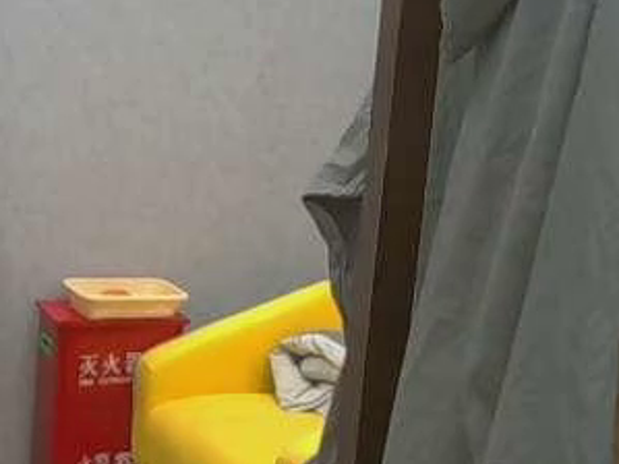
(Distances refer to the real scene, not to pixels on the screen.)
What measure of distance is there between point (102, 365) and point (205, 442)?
38.3 centimetres

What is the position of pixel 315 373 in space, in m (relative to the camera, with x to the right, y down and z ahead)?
(0.012, 0.318, 1.817)

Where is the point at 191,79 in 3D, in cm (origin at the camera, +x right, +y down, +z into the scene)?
(-30.7, -39.0, 214.6)

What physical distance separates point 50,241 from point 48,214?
66 millimetres

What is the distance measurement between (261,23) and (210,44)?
165mm

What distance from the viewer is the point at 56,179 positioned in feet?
6.476

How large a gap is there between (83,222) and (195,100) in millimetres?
435

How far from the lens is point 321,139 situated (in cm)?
239.8

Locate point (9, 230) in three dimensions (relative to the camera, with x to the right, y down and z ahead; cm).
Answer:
(-71.3, -0.2, 191.2)

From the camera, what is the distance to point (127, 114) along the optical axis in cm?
206.0

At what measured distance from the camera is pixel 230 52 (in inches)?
86.67

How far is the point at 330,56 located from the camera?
236.7 centimetres

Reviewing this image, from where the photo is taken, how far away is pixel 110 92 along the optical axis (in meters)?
2.031

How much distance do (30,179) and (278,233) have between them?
0.711m

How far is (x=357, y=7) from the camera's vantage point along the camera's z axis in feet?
7.884

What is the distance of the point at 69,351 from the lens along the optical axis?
71.35 inches

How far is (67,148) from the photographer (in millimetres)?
1982

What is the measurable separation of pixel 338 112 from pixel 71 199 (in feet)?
2.736
